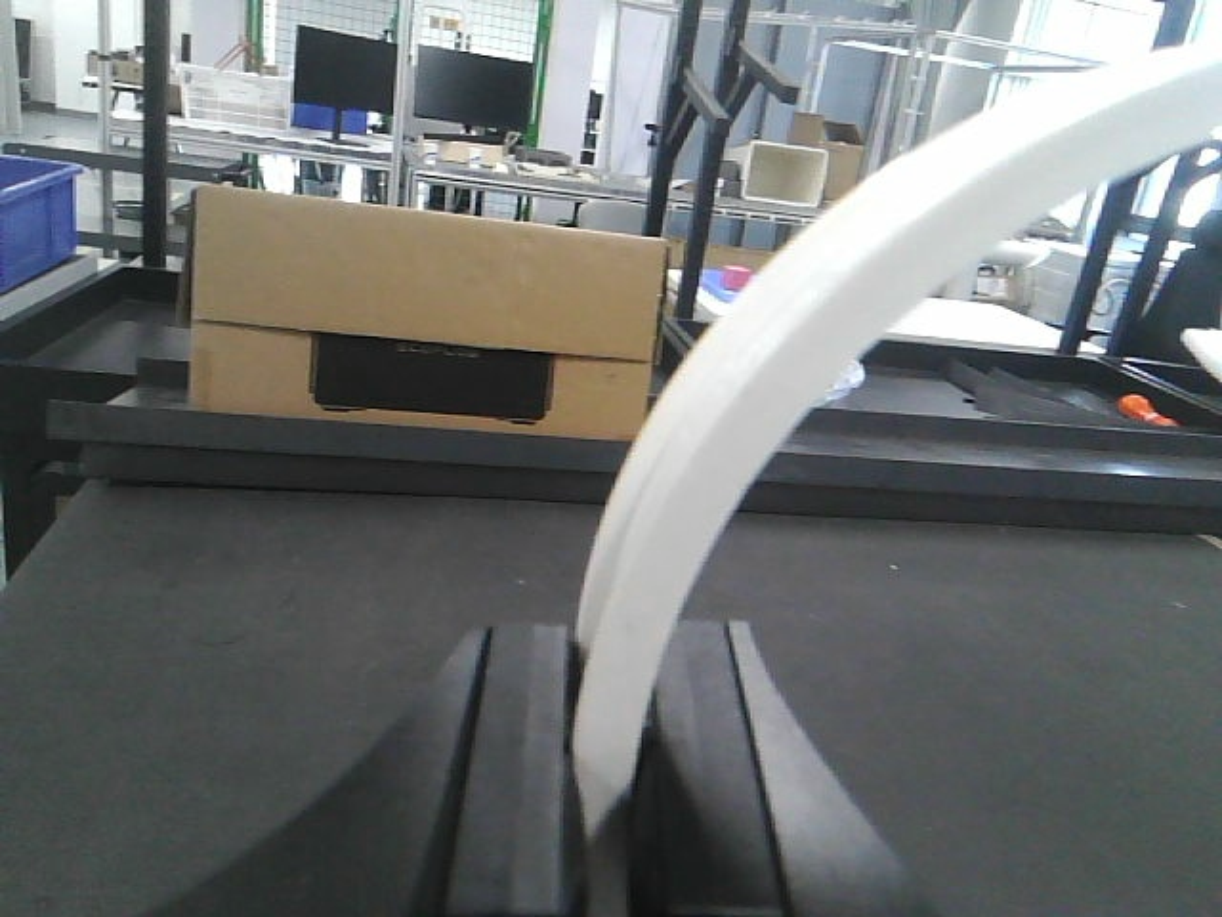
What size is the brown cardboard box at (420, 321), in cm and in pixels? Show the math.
Actual size ≈ 44.8 cm
Edges: (191, 295), (652, 349)
Size in the image = √((652 - 191)² + (349 - 295)²) = 464 px
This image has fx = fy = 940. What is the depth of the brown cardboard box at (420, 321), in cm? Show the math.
Distance from the camera = focal length · actual size / size in the image = 940 · 44.8 / 464 = 90.8 cm
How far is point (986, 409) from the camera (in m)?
1.765
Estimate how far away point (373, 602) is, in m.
0.788
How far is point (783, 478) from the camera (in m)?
1.046
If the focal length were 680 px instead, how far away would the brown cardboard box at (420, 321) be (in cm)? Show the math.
Distance from the camera = focal length · actual size / size in the image = 680 · 44.8 / 464 = 65.7 cm
